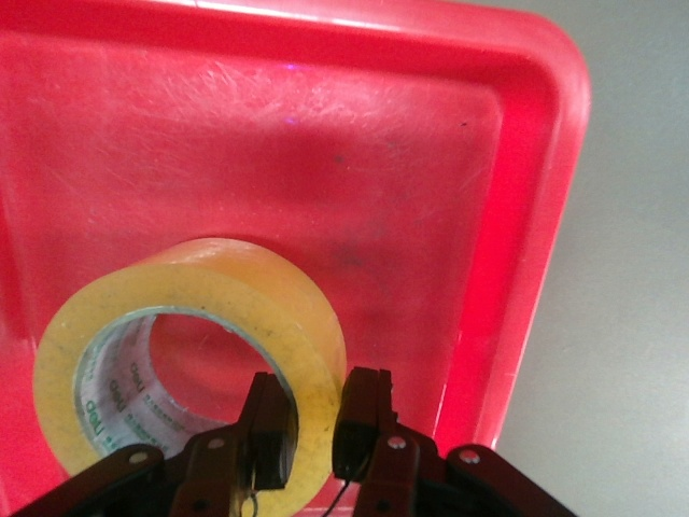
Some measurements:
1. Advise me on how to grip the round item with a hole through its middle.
Put one finger inside the hole and the other outside, then squeeze the wall gently but firmly.
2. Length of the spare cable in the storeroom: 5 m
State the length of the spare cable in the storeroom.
The spare cable in the storeroom is 5 m long.
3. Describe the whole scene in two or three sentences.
A roll of yellowish packing tape sits in a red plastic tray with a scuffed bottom. Two black gripper fingers reach in from the bottom edge, one on either side of the roll's wall. A plain grey surface shows to the right of the tray.
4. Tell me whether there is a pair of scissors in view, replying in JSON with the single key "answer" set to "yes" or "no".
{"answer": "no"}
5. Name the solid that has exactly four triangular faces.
A tetrahedron
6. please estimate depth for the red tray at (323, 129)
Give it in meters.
About 0.186 m.
